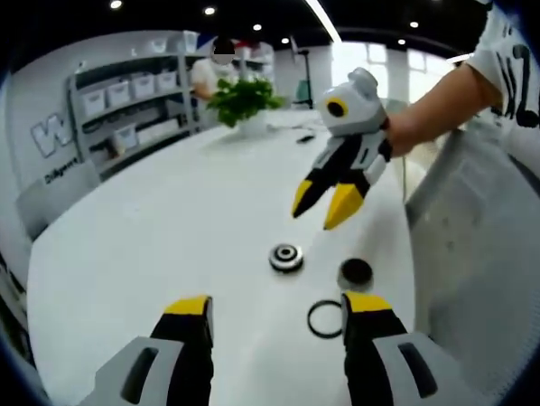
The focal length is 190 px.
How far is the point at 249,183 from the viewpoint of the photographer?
1.481 feet

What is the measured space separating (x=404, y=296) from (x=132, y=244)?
1.472 ft

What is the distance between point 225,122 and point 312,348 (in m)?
0.872

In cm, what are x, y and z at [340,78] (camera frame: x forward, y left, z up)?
(381.7, -173.5, 311.2)

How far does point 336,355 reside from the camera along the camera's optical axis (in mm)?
131

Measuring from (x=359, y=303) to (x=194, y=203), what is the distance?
38.5 cm

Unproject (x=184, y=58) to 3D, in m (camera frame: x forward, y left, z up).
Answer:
(1.786, 1.112, 1.876)

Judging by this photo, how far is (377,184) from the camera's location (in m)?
0.388

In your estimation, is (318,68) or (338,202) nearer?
(338,202)

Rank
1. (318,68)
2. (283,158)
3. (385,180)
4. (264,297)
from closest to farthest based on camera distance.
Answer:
(264,297) < (385,180) < (283,158) < (318,68)

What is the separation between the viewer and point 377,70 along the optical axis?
3268mm

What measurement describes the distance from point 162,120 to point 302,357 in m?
3.010

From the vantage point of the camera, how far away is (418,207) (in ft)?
0.952

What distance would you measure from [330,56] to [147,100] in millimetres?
4313

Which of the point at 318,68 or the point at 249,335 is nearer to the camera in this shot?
the point at 249,335

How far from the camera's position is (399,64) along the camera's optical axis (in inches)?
114.14

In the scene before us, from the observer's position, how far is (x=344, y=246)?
254 mm

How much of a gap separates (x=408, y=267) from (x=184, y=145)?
111.3cm

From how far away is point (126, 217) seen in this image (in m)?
0.387

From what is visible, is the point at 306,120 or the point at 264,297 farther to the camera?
the point at 306,120

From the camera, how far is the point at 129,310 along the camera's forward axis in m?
0.180

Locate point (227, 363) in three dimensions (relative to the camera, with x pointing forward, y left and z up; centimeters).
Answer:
(13.4, 4.3, -15.5)

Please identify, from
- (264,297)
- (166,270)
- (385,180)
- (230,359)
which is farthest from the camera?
(385,180)
